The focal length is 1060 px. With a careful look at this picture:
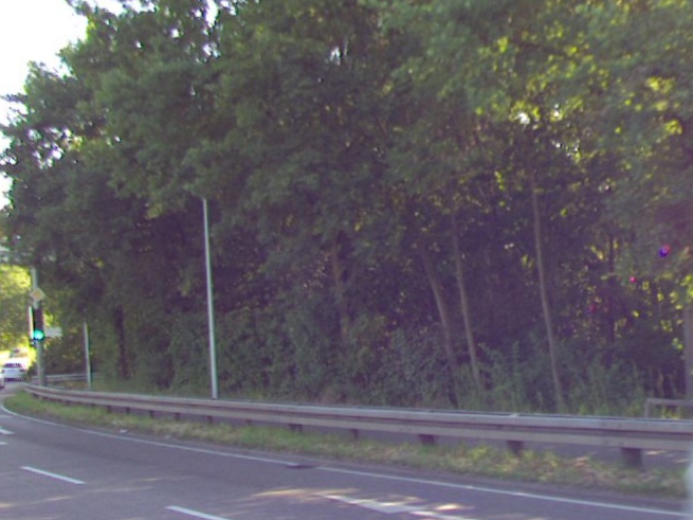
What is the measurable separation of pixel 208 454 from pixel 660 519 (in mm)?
10692

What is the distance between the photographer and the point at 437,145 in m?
16.9

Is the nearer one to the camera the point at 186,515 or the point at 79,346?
the point at 186,515

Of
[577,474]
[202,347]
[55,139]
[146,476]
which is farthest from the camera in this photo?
[55,139]

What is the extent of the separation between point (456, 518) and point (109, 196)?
22.0 metres

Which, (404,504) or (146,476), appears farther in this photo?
(146,476)

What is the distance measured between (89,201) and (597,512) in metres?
22.2

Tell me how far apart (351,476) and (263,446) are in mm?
3945

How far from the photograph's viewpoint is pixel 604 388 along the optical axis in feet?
57.9

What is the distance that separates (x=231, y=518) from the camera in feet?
33.9

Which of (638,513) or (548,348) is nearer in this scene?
(638,513)

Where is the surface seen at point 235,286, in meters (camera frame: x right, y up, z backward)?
(-3.14, -0.77, -31.46)

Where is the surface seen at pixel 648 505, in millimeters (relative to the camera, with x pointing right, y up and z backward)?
(3012, -2385, -10137)

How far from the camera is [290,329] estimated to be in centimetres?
2509

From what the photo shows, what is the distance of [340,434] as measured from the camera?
16661 mm

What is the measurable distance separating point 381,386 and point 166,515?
40.9 ft

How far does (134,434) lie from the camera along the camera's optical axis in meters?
23.2

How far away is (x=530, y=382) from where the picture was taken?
720 inches

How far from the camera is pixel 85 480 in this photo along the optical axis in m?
14.5

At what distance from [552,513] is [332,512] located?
7.30 feet

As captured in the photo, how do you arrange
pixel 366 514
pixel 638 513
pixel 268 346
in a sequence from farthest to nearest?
pixel 268 346 → pixel 366 514 → pixel 638 513

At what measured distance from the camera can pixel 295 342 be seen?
977 inches

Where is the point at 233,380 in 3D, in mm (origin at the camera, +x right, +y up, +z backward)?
(-3103, -3293, -30015)
